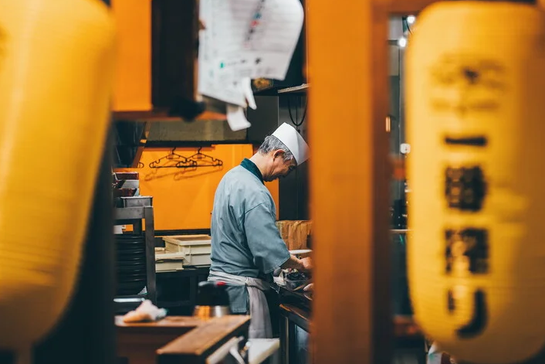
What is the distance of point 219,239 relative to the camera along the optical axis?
6953 mm

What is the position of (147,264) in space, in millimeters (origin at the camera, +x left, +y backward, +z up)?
(1370, -7168, -902)

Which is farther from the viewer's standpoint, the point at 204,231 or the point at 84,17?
the point at 204,231

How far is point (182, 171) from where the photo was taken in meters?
11.3

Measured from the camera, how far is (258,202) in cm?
674

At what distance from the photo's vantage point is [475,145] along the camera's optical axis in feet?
6.57

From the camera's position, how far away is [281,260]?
665 cm

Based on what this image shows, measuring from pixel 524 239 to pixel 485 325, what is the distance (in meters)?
0.30

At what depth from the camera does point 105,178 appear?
9.65ft

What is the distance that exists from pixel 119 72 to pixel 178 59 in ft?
0.98

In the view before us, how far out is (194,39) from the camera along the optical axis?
3.14 metres

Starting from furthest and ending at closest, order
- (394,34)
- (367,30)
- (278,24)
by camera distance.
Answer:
(394,34), (278,24), (367,30)

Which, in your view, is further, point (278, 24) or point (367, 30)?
point (278, 24)

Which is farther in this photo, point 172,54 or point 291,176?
point 291,176

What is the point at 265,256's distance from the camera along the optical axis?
667 centimetres

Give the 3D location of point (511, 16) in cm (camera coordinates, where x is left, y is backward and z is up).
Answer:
(-76, -202, 53)

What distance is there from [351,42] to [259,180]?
4455 mm

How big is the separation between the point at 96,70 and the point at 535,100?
1430 millimetres

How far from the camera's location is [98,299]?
9.55 feet

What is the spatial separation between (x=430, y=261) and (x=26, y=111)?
1364mm

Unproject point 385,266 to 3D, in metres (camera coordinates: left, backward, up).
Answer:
(-0.49, -2.78, -0.36)

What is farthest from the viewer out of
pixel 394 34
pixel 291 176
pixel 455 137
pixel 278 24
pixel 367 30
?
pixel 291 176

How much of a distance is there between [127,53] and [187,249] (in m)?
6.90
